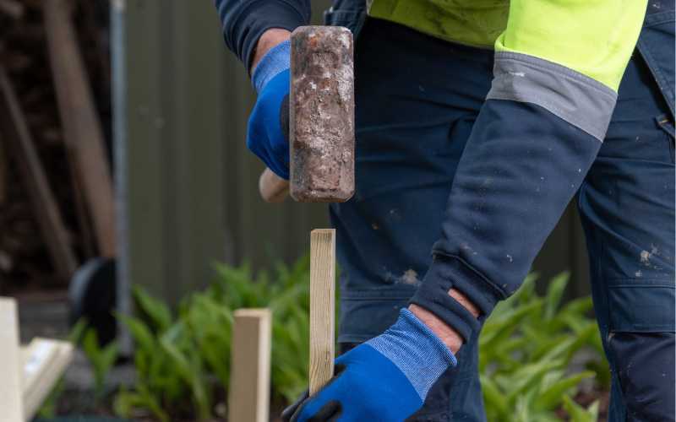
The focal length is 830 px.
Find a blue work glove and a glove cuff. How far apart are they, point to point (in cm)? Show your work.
Blue work glove: pixel (272, 110), depth ~ 102.4 cm
Glove cuff: pixel (415, 351), depth ~ 87.6 cm
Gap across the image ~ 31.7 cm
Depth gap = 102.4 - 87.6 = 14.8 cm
Straight-line distance = sqrt(gap across the image**2 + depth gap**2) = sqrt(31.7**2 + 14.8**2) = 35.0 cm
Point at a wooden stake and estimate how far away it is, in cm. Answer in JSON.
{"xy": [322, 308], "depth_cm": 91.8}
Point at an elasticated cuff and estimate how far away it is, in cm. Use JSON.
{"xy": [461, 283], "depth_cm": 85.8}
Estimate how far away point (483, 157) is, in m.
0.88
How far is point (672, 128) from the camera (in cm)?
106.5
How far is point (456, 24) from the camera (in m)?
1.15
